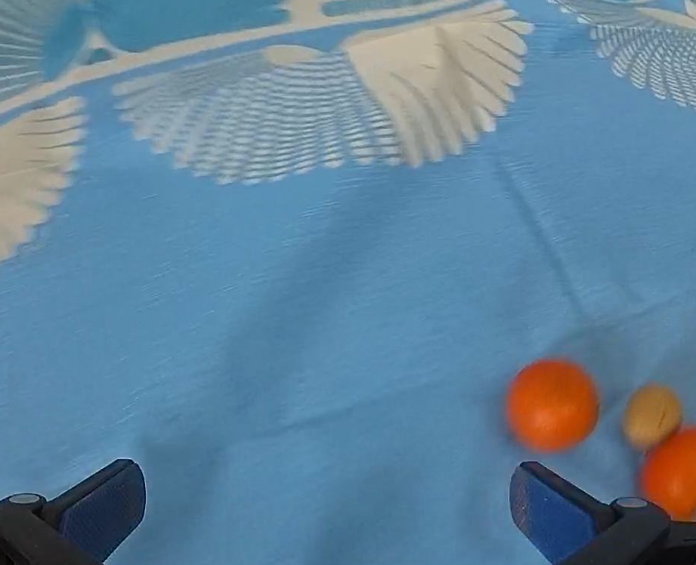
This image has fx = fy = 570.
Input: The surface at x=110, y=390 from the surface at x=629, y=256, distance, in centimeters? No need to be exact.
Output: 25 cm
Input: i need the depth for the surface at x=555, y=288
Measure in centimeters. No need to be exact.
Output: 24 cm
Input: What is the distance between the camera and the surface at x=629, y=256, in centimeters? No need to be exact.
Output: 25 cm
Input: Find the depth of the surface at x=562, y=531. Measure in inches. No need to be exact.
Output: 4 in
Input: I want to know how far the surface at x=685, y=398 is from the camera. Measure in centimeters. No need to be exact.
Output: 21 cm
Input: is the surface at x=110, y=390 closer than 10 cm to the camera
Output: No
